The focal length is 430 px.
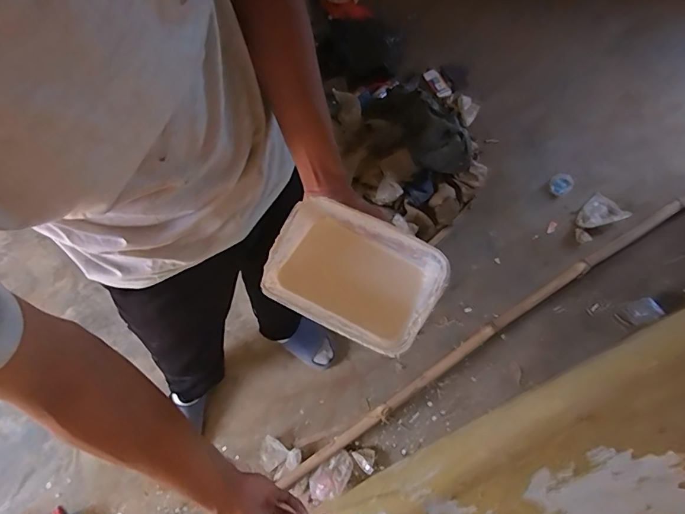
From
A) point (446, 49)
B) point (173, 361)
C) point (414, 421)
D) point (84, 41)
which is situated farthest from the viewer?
point (446, 49)

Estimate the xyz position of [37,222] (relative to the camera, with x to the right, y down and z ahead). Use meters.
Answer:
(-0.219, -0.025, 0.309)

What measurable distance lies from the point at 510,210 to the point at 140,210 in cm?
135.6

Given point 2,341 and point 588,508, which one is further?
point 588,508

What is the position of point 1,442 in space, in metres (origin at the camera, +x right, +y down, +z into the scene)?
(-0.967, 0.527, 1.223)

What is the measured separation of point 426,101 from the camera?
4.163 feet

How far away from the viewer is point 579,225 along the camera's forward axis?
4.700 feet

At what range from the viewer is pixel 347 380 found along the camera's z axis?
130.2 centimetres

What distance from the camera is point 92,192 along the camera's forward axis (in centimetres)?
33.2

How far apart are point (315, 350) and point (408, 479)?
1.406 ft

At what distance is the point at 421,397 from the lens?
1.279 meters

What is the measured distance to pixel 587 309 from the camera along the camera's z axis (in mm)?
1378

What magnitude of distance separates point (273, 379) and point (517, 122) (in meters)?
1.334

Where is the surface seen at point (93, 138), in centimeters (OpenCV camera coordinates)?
(-16.6, -7.9, 28.9)

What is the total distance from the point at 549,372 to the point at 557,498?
94.2 centimetres

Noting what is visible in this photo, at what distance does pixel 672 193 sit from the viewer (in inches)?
55.92

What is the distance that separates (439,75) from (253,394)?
1273 mm

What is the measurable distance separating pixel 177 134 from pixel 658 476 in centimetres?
53.3

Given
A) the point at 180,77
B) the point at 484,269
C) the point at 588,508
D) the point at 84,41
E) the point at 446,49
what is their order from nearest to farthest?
1. the point at 84,41
2. the point at 180,77
3. the point at 588,508
4. the point at 484,269
5. the point at 446,49

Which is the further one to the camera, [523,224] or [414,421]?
[523,224]

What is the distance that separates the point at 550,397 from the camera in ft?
4.059

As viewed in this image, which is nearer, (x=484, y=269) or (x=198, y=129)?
(x=198, y=129)

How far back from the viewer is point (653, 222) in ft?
4.540
